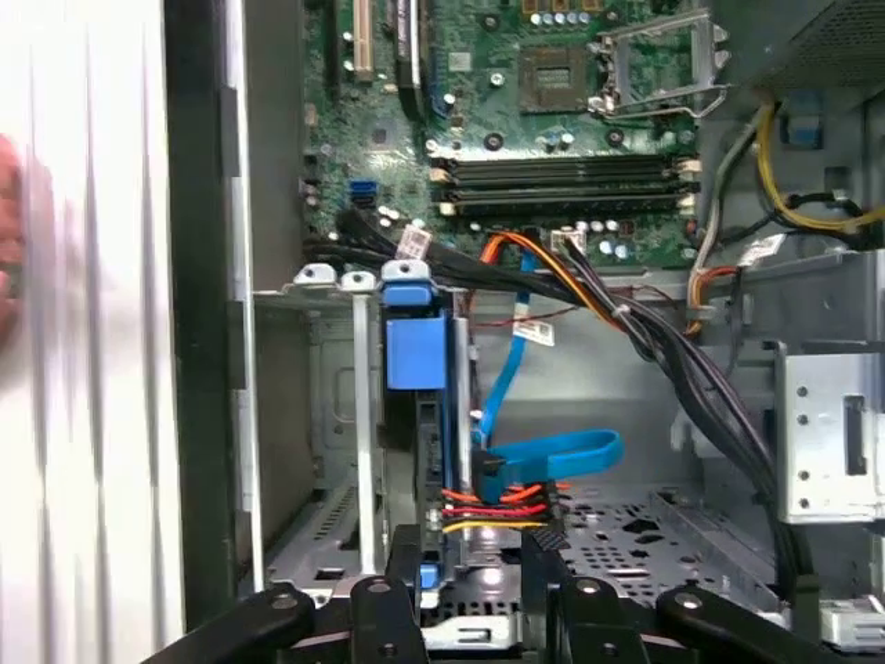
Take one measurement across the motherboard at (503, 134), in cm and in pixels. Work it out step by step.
True span ≈ 24.6 cm
Edge pixels: (307, 134), (696, 134)
Span in the image = 696 − 307 = 389 px
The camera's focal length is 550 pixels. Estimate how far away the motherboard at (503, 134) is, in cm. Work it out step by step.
Depth = focal length × true span ÷ span in the image = 550 × 24.6 ÷ 389 = 34.8 cm
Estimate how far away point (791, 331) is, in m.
0.251
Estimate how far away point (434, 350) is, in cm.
20.9
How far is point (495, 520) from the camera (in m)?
0.211
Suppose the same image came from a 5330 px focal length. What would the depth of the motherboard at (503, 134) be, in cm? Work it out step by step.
Depth = focal length × true span ÷ span in the image = 5330 × 24.6 ÷ 389 = 337.1 cm
